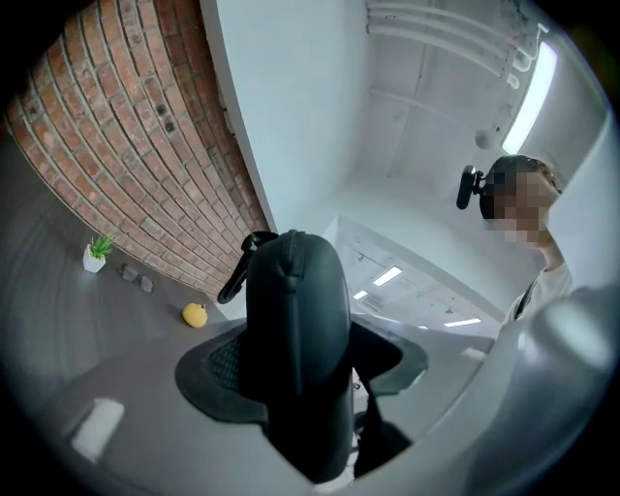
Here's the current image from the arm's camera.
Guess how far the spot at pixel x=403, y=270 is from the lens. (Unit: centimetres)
Looks like 307.8 cm.
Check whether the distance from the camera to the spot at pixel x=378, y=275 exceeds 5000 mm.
no
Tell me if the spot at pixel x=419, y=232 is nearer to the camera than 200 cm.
yes
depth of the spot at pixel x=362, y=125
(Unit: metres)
That's 1.371 m.
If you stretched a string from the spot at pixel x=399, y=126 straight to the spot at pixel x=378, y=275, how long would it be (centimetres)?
Around 358.6 cm.
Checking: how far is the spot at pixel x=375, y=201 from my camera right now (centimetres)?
I'd estimate 170.7 cm.
